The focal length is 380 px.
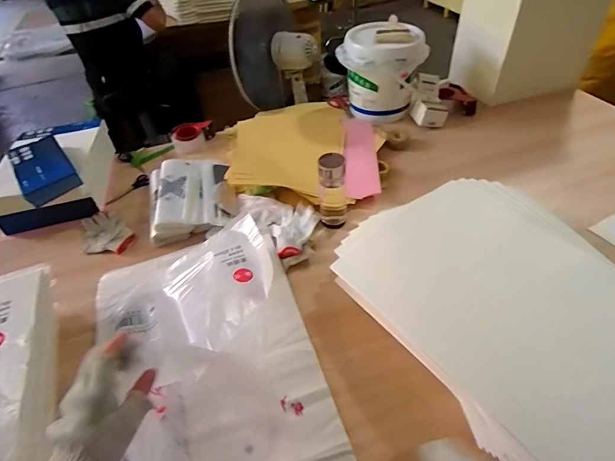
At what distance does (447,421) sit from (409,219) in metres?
0.396

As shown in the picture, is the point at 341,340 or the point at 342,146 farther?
the point at 342,146

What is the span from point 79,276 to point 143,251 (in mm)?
151

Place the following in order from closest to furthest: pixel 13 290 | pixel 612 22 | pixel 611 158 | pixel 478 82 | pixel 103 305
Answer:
pixel 13 290 < pixel 103 305 < pixel 611 158 < pixel 478 82 < pixel 612 22

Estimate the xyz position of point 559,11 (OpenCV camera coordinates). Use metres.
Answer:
(0.753, -0.655, 1.126)

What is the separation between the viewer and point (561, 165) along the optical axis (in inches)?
41.88

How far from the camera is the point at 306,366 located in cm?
69.3

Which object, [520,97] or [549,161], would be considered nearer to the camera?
[549,161]

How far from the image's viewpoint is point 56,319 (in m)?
0.788

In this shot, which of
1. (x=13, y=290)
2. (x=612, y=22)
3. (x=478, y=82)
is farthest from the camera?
(x=612, y=22)

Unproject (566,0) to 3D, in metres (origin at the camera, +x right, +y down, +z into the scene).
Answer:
(0.762, -0.676, 1.109)

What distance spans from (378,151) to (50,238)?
3.113ft

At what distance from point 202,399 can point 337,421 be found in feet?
0.764

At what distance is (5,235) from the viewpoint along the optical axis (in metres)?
0.991

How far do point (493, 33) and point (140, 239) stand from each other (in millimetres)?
1239

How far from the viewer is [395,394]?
64.2cm

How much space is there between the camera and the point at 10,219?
976 millimetres

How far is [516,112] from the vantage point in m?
1.271

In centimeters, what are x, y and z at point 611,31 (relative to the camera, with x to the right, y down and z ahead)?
(147.8, -97.0, 183.6)

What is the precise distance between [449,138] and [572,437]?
34.31 inches

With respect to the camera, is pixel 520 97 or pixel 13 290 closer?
pixel 13 290

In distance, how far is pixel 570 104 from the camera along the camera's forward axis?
1279 mm

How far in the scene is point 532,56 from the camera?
47.65 inches
